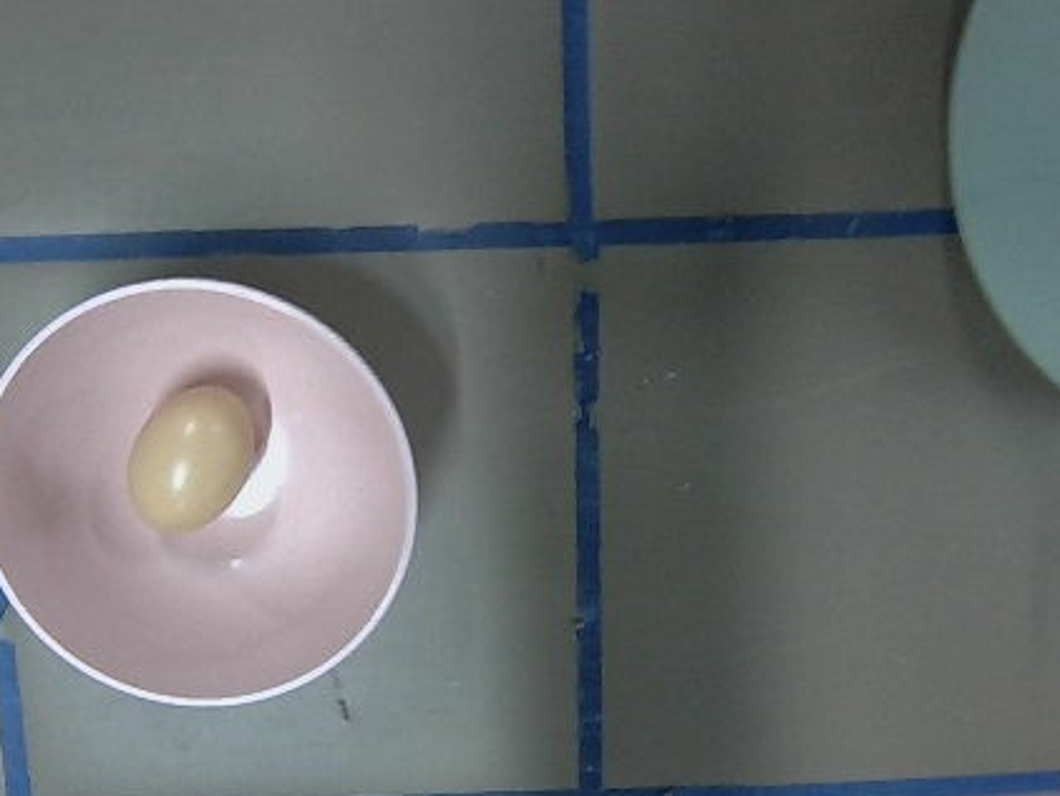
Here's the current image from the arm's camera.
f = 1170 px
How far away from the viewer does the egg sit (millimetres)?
419 mm

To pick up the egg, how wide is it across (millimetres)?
58 mm

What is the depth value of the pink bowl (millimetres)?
452 mm

